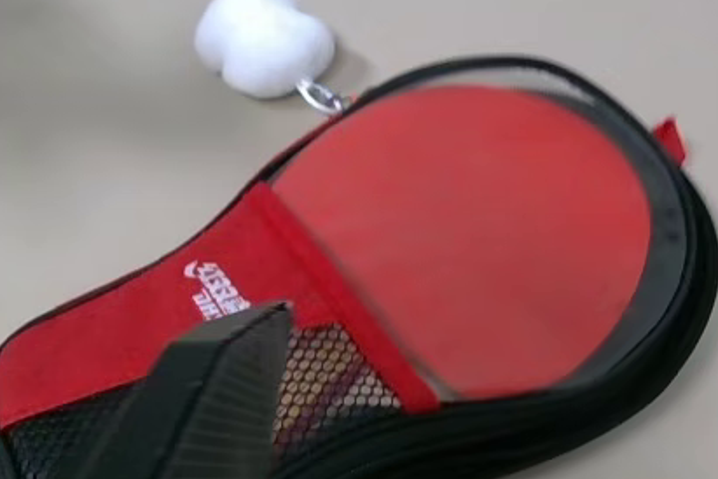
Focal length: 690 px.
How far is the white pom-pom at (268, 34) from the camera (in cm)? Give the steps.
True size ≈ 4.7 cm
Opposite edges: (227, 83), (294, 5)
Apparent size = √((294 - 227)² + (83 - 5)²) = 103 px
Depth = focal length × true size / apparent size = 690 × 4.7 / 103 = 31.5 cm
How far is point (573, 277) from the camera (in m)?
0.235
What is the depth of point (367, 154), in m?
0.263
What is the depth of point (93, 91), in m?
0.316
